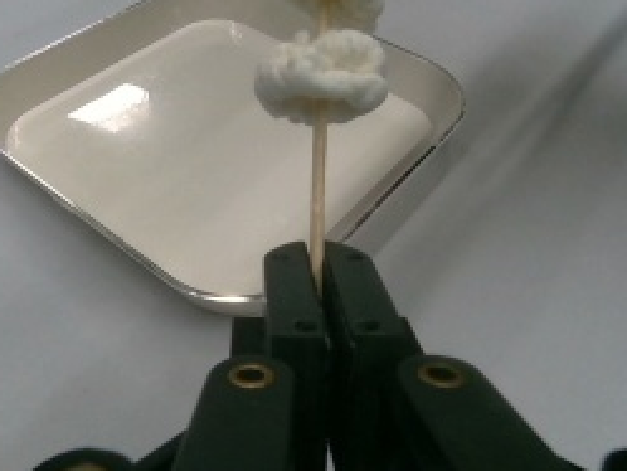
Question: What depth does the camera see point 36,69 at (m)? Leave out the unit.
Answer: 0.212

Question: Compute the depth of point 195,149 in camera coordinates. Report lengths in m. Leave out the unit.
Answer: 0.211

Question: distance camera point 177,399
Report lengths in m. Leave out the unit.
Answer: 0.147

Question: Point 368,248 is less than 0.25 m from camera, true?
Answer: Yes.

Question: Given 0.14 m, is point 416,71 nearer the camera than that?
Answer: No.

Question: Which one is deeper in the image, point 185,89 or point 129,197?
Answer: point 185,89

